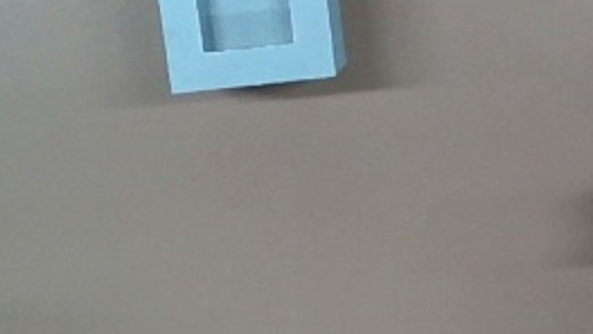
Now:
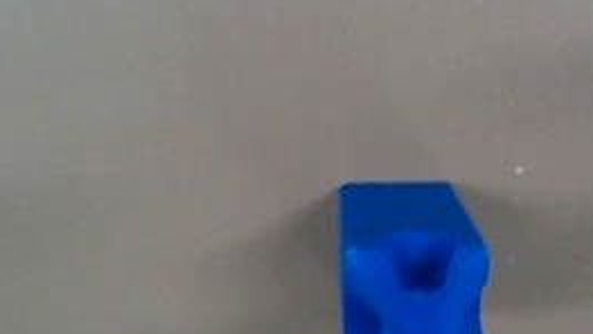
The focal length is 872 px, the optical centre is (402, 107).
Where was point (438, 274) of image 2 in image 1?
out of view
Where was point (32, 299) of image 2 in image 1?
[456, 209]
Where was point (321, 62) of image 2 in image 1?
out of view
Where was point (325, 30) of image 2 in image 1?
out of view
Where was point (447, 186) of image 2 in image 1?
out of view
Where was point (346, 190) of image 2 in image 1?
out of view
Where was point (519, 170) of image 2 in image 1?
out of view
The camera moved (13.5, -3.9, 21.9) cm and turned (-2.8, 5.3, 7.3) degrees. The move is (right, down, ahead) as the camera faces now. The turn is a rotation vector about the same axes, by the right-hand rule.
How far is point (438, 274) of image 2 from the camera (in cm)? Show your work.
Same point in image 1: out of view, so can't triangulate
Depth ≈ 27.6 cm
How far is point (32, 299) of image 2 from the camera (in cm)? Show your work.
Same point in image 1: (456, 209)
Lens distortion: small
Without the rotation = (456, 209) rotated by (2.8, -5.3, -7.3) degrees = (385, 163)
Parallax in x = 385 - 32 = 353 px
Pixels from centre = 385 - 402 = -17 px
Depth = (focal length × move right - pixels from centre × move ahead) / parallax = (872 × 13.5 - (-17) × 21.9) / 353 = (11772 - (-372.3)) / 353 = 12144.3 / 353 = 34.4 cm
